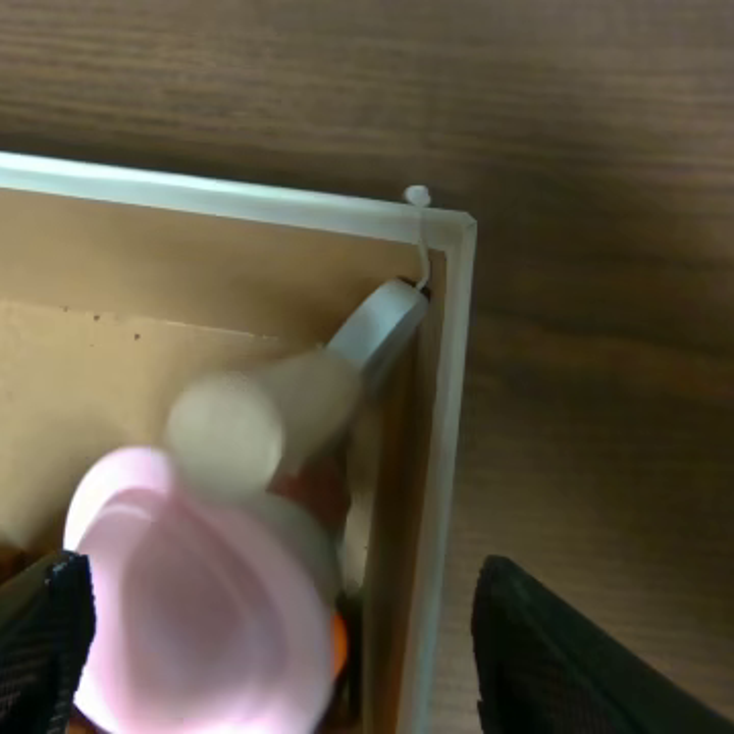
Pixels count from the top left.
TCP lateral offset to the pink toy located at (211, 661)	Left 0.011 meters.
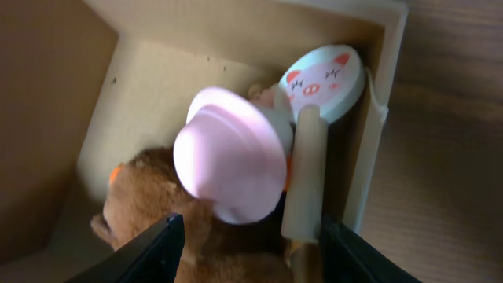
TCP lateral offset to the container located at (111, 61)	Left 0.114 meters.
